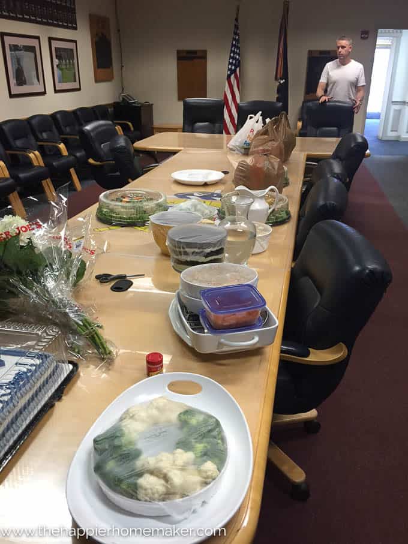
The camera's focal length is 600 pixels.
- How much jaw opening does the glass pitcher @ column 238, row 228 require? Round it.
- About 12 cm across.
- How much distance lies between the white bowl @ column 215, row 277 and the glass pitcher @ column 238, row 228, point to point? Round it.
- That's roughly 38 cm.
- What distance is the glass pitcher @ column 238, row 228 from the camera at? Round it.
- I'd estimate 205 cm.
